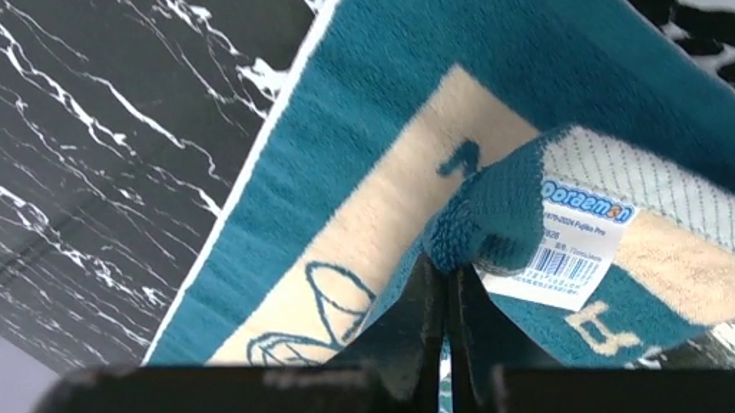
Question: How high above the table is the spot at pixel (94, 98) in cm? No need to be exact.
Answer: It's 0 centimeters up.

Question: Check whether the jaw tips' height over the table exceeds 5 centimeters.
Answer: yes

